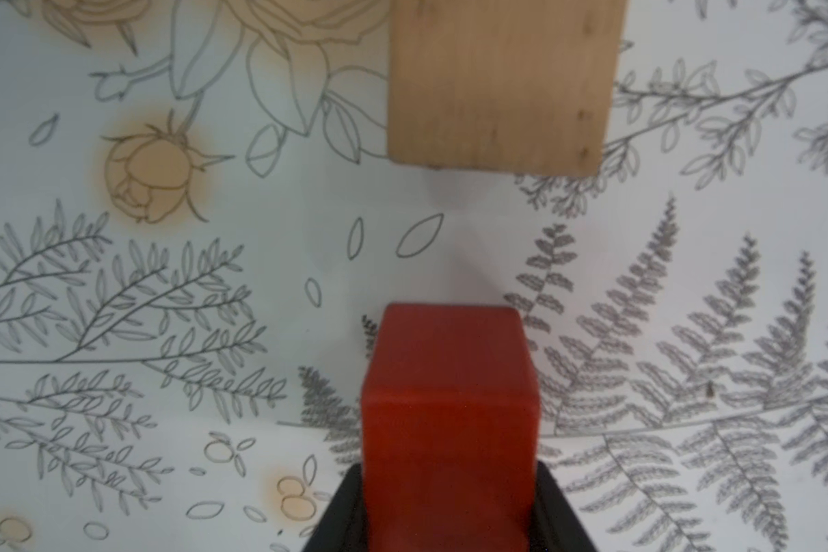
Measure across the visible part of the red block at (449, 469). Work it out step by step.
Real size ≈ 2.9 cm
Edges: (363, 469), (535, 469)
Size in pixels = 535 - 363 = 172 px
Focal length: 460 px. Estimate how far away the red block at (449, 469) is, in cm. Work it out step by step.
Depth = focal length · real size / size in pixels = 460 · 2.9 / 172 = 7.8 cm
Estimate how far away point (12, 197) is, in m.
0.097
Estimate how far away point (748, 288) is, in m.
0.097
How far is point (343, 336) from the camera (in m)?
0.104
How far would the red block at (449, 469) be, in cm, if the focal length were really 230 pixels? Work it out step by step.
Depth = focal length · real size / size in pixels = 230 · 2.9 / 172 = 3.9 cm
